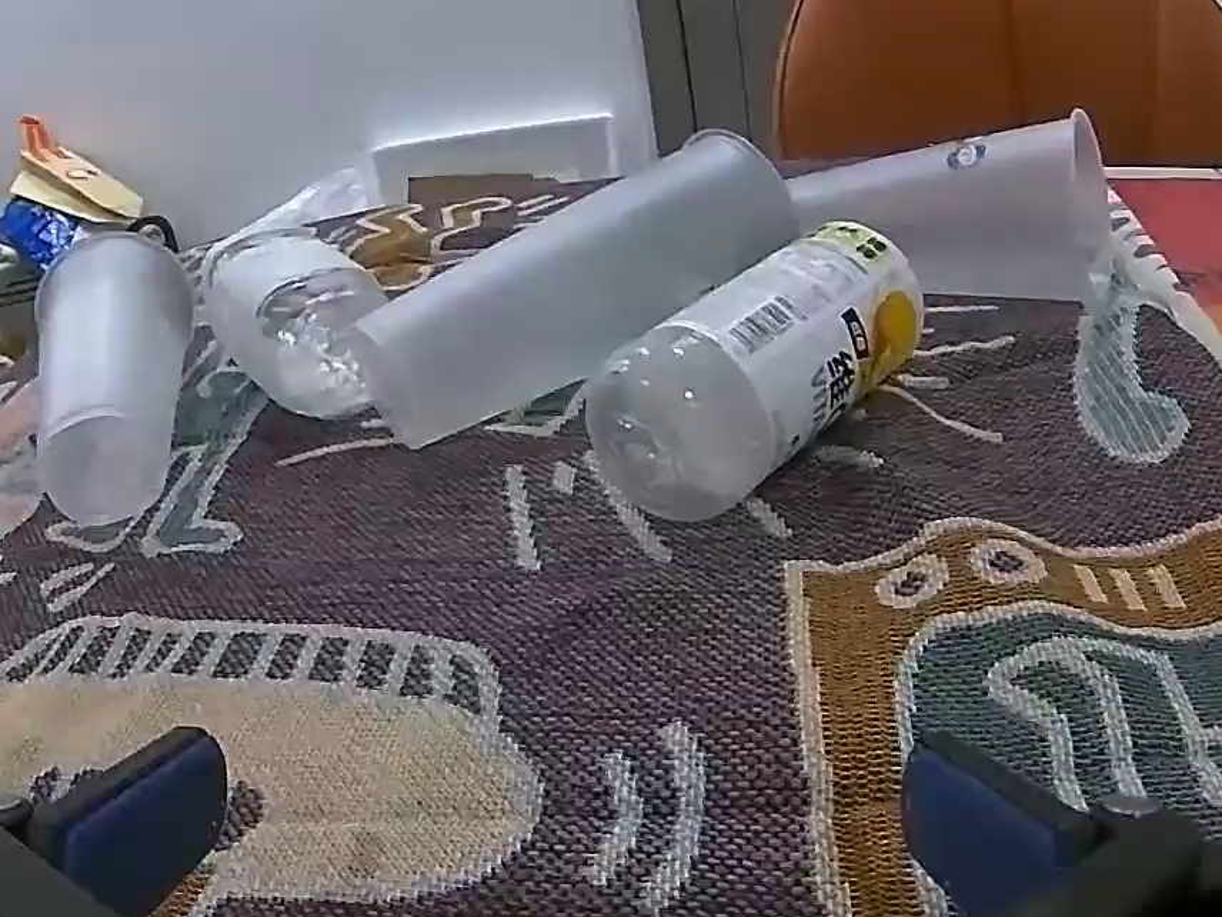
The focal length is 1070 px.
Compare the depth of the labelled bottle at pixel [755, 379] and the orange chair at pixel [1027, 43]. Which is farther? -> the orange chair
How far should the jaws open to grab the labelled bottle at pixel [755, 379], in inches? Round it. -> 2 inches
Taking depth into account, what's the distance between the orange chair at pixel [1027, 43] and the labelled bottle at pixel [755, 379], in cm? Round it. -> 72 centimeters
